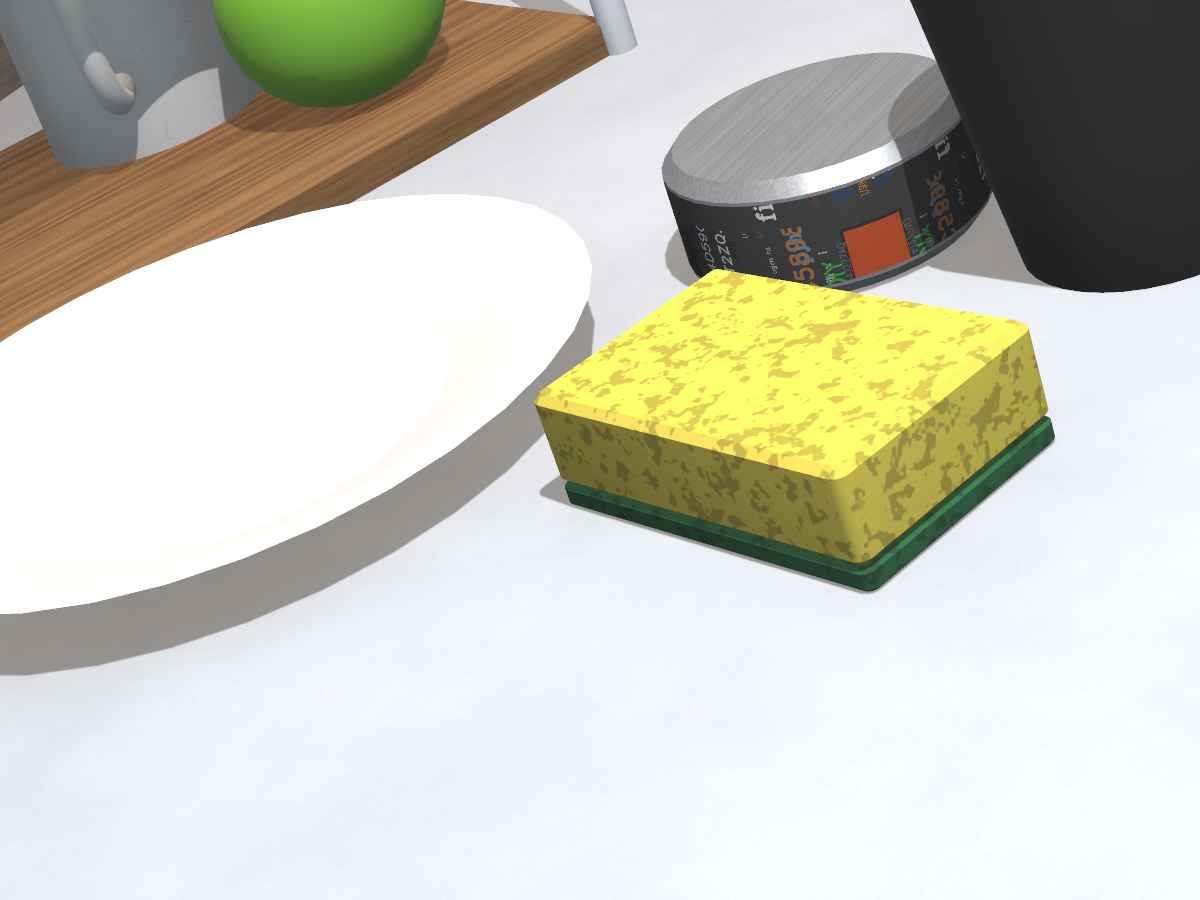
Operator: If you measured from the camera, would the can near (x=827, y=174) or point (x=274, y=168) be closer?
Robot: The can near (x=827, y=174) is nearer.
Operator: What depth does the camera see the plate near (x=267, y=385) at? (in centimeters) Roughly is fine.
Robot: 67 cm.
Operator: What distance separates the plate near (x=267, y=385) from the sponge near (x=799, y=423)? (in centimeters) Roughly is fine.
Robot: I'd say 22 cm.
